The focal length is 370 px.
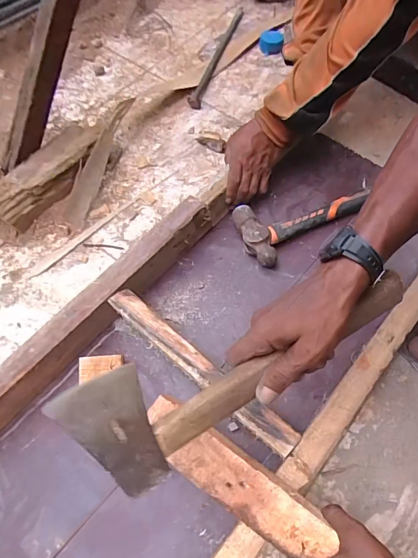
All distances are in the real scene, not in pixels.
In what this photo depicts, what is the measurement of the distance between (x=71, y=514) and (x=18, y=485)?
0.086m

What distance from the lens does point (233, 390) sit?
314mm

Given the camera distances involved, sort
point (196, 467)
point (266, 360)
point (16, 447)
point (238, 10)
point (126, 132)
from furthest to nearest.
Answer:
point (238, 10) > point (126, 132) > point (16, 447) > point (196, 467) > point (266, 360)

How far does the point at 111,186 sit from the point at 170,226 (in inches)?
8.96

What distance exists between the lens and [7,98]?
3.094ft

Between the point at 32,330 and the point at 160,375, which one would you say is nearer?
the point at 160,375

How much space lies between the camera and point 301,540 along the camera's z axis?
0.343 m

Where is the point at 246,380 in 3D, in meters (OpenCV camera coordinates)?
(0.037, 0.094, 0.316)

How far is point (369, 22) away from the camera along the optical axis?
502 mm

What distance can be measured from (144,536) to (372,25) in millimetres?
727

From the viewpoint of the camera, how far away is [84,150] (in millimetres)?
759

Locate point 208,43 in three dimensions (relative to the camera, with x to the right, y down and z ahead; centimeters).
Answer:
(2.0, -52.7, 95.0)

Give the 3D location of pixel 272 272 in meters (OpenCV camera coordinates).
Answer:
(0.113, -0.003, 0.602)

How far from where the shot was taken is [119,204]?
2.478 feet

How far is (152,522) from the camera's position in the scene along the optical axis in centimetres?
45.5

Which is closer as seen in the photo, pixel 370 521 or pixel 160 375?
pixel 370 521

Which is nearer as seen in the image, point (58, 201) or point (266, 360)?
point (266, 360)

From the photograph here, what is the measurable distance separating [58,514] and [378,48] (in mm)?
762

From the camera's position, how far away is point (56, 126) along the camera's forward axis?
88.6 cm

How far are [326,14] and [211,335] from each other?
547mm

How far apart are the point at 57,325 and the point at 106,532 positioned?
282mm

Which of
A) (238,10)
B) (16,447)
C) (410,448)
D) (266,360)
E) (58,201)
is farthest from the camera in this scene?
(238,10)

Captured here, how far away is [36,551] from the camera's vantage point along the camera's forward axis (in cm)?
45.8
